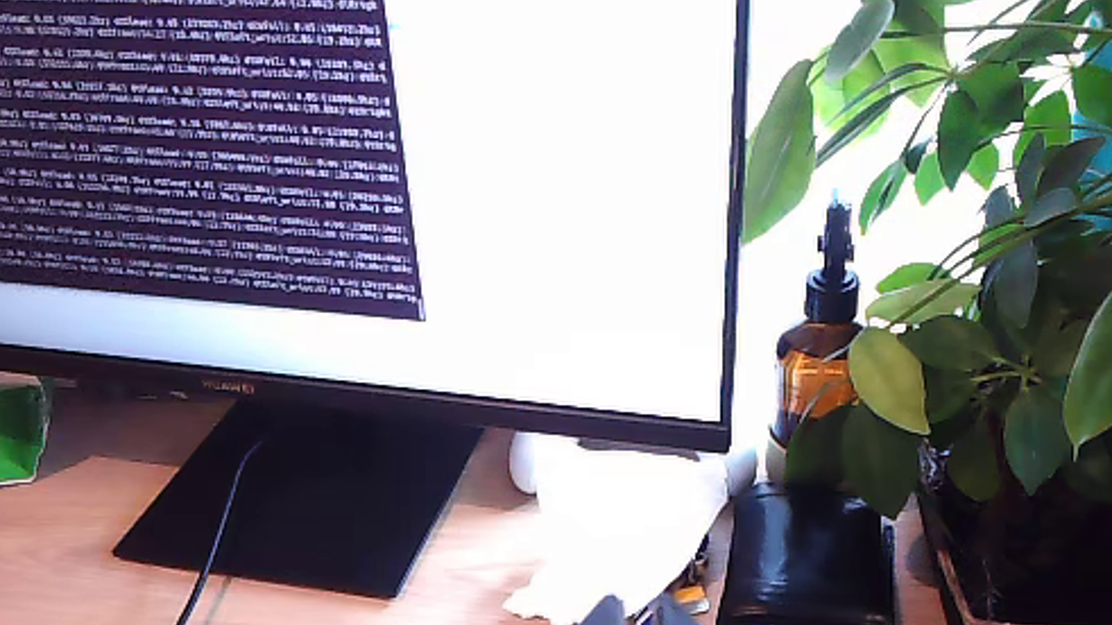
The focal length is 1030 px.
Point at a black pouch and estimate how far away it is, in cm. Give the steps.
Position in the image: (811, 558)
Endpoints: (730, 559), (894, 581)
Span in the image = √((894 - 730)² + (581 - 559)²) = 165 px
Physical span ≈ 8.8 cm
Distance from the camera = focal length · physical span / span in the image = 1030 · 8.8 / 165 = 54.9 cm
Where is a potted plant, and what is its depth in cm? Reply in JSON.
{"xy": [1097, 388], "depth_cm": 26.4}
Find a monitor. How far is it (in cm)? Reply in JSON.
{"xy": [372, 139], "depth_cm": 46.3}
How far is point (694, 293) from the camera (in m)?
0.470
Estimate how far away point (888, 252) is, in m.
0.582
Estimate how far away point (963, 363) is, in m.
0.439
